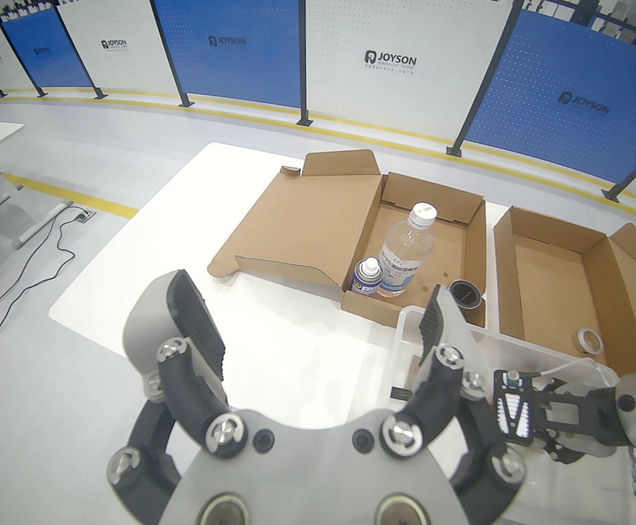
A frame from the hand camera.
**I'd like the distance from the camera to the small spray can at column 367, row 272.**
33.9 centimetres

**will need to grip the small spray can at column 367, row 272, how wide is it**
4.1 centimetres

